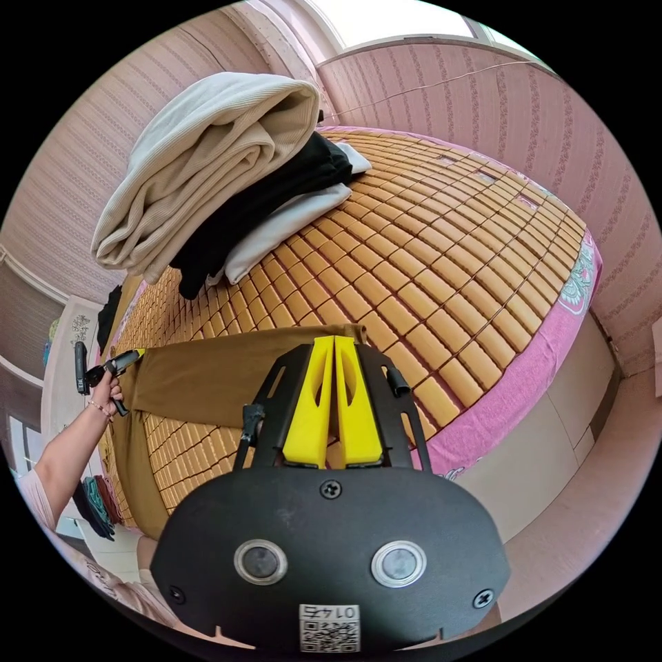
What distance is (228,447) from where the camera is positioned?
0.181 metres

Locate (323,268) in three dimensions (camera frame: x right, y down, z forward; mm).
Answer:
(-11, -78, 208)

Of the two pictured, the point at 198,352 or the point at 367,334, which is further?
the point at 198,352

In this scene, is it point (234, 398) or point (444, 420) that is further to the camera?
point (234, 398)

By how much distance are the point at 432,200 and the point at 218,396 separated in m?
0.355

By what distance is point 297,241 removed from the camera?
240 mm

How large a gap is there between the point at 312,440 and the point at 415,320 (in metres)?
0.130

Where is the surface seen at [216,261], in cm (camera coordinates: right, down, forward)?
(-15.5, -10.4, 22.0)

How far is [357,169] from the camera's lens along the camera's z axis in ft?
0.744

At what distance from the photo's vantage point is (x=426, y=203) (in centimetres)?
18.9

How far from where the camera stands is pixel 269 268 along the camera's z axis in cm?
24.1

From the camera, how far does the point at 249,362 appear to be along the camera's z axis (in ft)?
0.642

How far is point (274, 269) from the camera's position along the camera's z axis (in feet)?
0.775

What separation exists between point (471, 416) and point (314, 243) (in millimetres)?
247

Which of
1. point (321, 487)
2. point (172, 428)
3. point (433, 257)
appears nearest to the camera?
point (321, 487)

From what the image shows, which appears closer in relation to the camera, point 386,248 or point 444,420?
point 444,420

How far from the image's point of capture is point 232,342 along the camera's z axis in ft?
0.695

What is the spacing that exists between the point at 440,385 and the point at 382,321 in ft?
0.235

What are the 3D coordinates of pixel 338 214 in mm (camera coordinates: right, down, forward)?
(8, -168, 232)

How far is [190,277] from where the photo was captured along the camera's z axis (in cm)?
22.1

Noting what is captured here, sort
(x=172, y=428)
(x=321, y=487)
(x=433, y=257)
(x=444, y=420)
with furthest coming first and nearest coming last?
(x=172, y=428)
(x=433, y=257)
(x=444, y=420)
(x=321, y=487)

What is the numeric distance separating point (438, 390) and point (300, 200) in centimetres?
27.1

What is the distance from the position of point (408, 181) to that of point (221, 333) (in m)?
0.344
